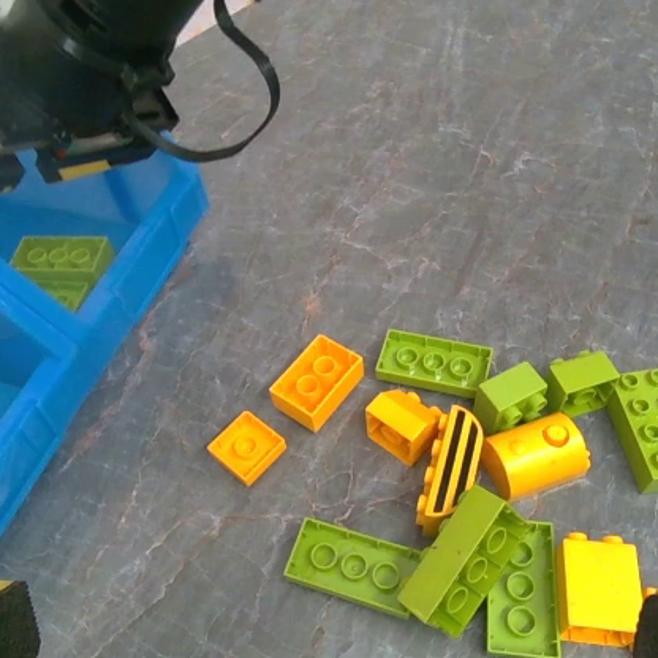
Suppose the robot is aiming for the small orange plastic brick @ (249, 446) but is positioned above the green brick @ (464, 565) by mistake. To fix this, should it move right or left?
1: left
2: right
1
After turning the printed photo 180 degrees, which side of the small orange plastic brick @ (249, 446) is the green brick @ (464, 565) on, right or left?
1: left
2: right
1
